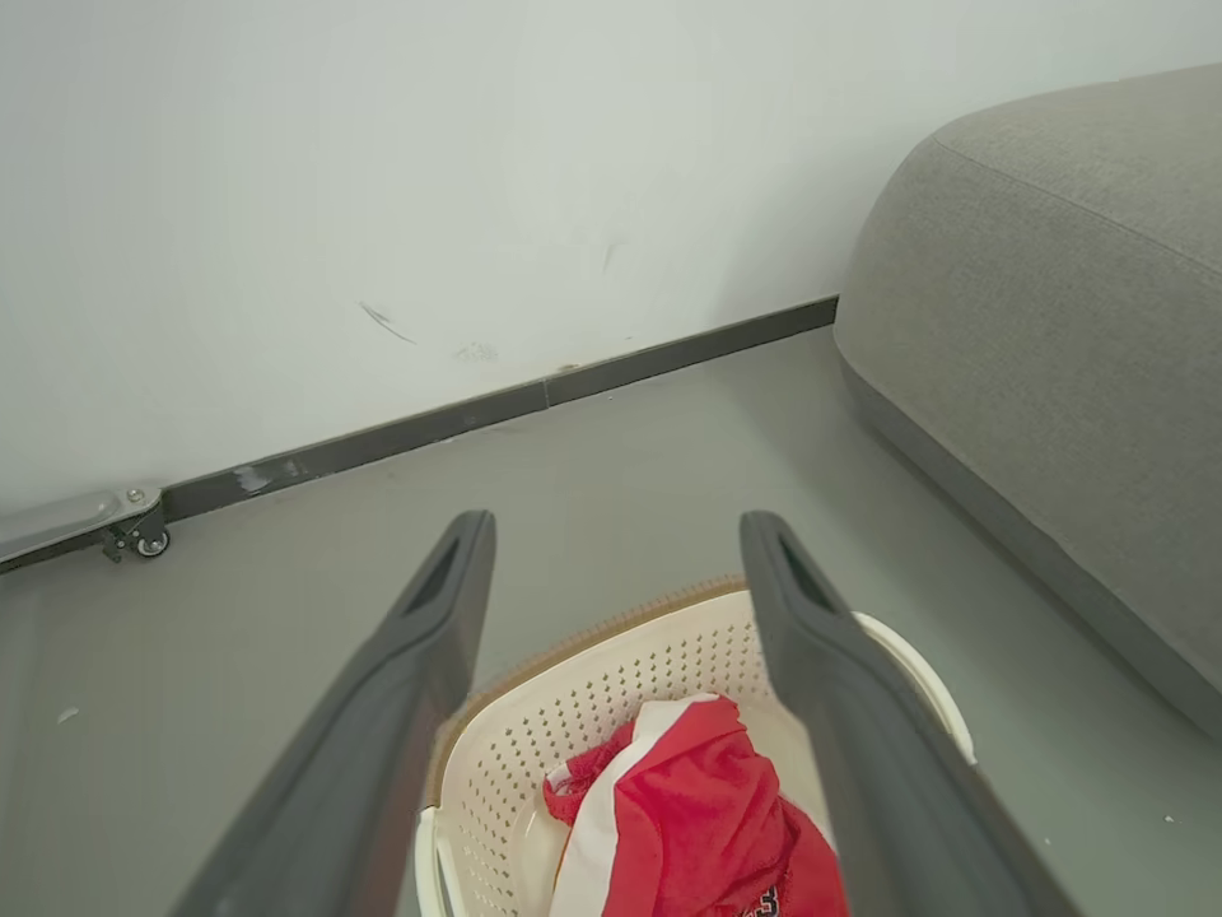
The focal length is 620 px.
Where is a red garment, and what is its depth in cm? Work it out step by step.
Location: (695, 845)
Opposite edges: (547, 805), (792, 805)
Span in the image = 792 - 547 = 245 px
Actual span ~ 18.1 cm
Depth = focal length * actual span / span in the image = 620 * 18.1 / 245 = 45.8 cm
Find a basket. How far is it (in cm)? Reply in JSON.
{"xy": [677, 651], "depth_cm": 47.7}
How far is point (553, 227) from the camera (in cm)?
67.9
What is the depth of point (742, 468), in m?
0.75
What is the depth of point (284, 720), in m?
0.56
